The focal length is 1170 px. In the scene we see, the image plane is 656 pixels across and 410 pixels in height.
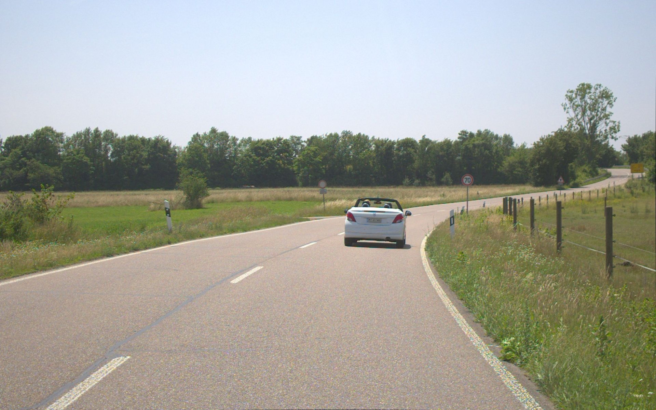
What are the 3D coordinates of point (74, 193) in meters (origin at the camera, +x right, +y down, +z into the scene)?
(-8.57, -0.24, 39.92)

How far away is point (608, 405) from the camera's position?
7.32 m

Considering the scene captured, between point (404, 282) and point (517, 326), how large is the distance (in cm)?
786

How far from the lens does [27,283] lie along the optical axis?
17.5 meters

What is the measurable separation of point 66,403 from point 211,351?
267cm

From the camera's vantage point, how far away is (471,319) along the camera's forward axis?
13.7m

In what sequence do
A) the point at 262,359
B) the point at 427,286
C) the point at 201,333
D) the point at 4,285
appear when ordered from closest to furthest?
1. the point at 262,359
2. the point at 201,333
3. the point at 4,285
4. the point at 427,286

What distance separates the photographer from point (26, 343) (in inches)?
435

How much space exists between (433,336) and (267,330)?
176cm

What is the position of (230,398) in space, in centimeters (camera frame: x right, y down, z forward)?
(-69, 141, 840)

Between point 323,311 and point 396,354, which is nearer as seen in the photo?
point 396,354

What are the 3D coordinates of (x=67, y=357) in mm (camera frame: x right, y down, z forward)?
(-2252, 1356, 10194)

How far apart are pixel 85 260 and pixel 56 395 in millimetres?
14082

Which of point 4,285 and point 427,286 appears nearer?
point 4,285

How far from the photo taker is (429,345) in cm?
1132

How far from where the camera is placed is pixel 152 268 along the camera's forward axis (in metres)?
20.9

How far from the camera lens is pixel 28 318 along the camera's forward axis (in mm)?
13093

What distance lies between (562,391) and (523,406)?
339mm

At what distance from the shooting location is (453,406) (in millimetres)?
8194

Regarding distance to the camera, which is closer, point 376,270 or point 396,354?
point 396,354

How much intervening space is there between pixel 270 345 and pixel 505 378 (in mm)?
2626

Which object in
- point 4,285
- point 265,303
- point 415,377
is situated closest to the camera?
point 415,377

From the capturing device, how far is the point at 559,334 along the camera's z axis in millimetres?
10722
